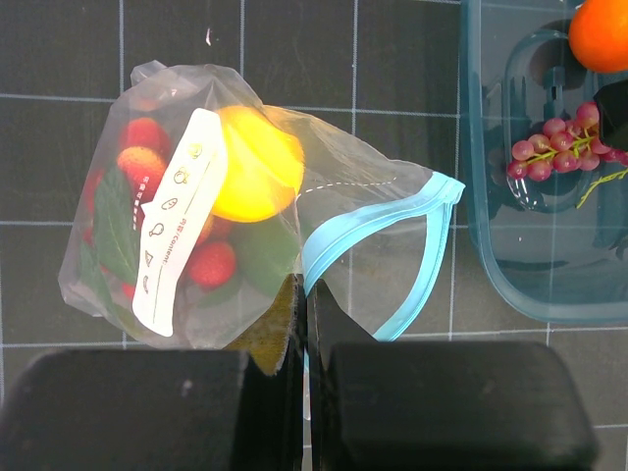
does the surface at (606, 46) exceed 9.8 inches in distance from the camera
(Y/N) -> Y
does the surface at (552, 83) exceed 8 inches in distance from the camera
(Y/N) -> Y
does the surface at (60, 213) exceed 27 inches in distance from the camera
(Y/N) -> N
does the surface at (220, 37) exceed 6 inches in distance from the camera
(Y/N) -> Y
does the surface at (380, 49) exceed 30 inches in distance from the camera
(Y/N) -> N
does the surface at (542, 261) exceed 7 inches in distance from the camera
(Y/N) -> Y
